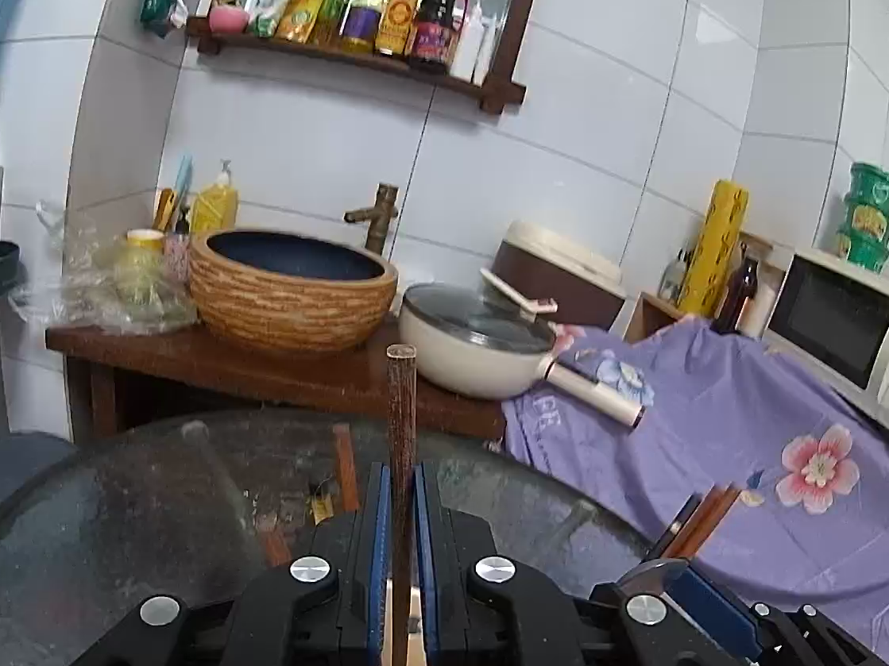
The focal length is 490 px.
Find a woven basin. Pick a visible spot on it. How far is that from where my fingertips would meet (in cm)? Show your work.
Where the fingertips would meet: pixel (404, 476), depth ≈ 13.1 cm
Woven basin: pixel (267, 290), depth ≈ 70.4 cm
Forward = object depth − fingertip depth = 70.4 − 13.1 = 57.3 cm
Right of the fingertips ≈ -20.5 cm
Down from the fingertips ≈ -12.2 cm
Total distance = √(forward² + right² + down²) = √(57.3² + (-20.5)² + (-12.2)²) = 62.1 cm
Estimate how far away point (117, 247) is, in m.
0.74
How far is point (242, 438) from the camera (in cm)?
56.9
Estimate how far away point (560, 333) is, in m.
0.93
